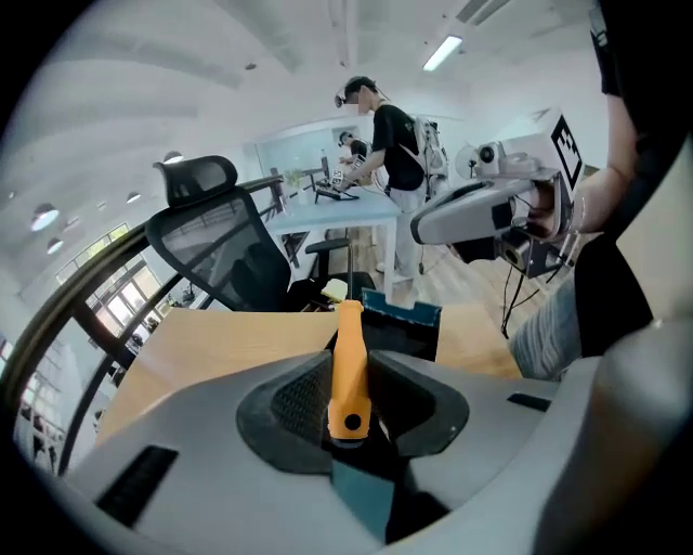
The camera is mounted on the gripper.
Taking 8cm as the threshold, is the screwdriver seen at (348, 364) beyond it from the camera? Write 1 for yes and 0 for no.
1
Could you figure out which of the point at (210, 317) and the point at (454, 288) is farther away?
point at (454, 288)
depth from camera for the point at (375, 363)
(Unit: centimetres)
9.9
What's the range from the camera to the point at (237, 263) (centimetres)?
51.0
